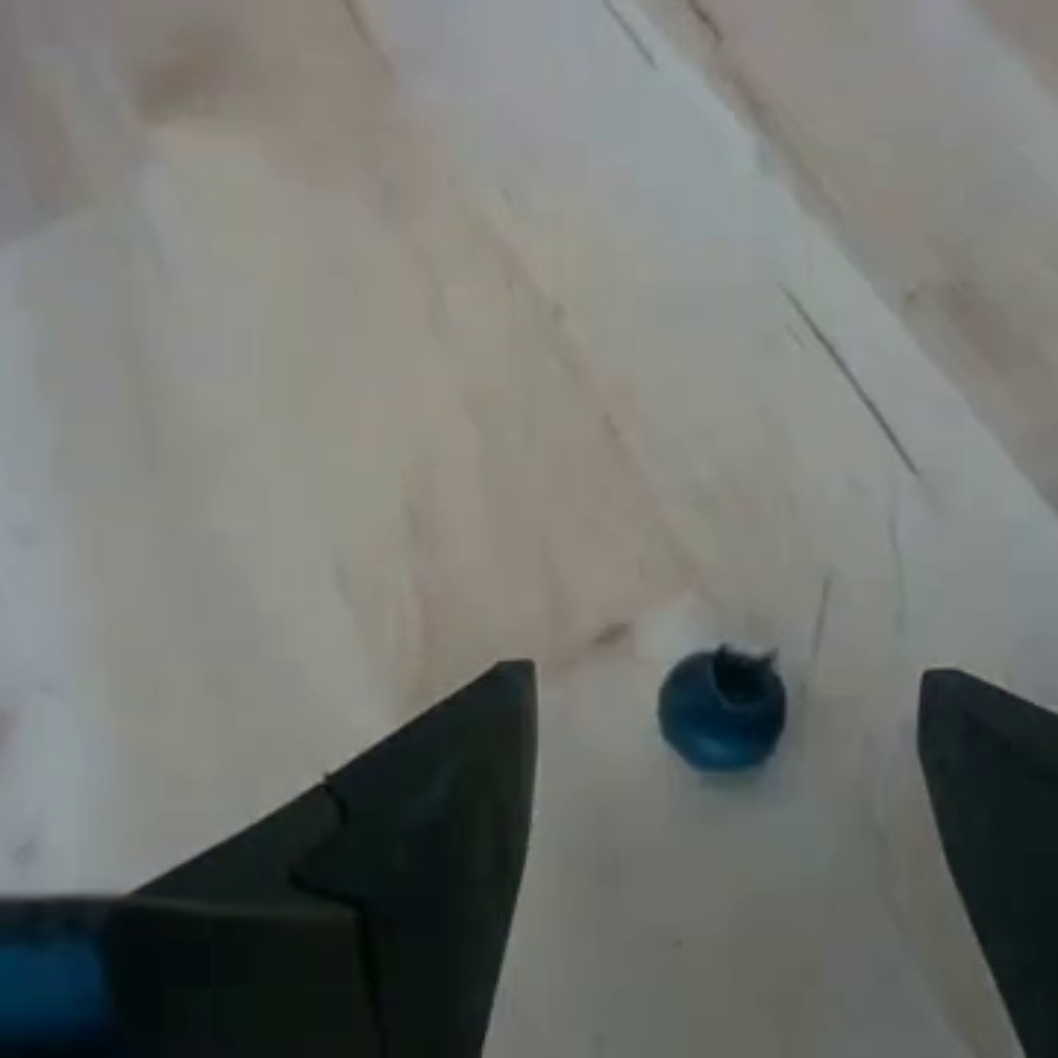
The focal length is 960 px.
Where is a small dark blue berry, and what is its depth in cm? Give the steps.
Pixel: (724, 709)
Endpoints: (659, 708), (786, 708)
Apparent size = 786 - 659 = 127 px
Physical size ≈ 1.5 cm
Distance = focal length * physical size / apparent size = 960 * 1.5 / 127 = 11.3 cm
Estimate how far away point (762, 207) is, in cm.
15.0
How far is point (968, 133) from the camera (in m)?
0.150
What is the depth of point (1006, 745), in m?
0.085
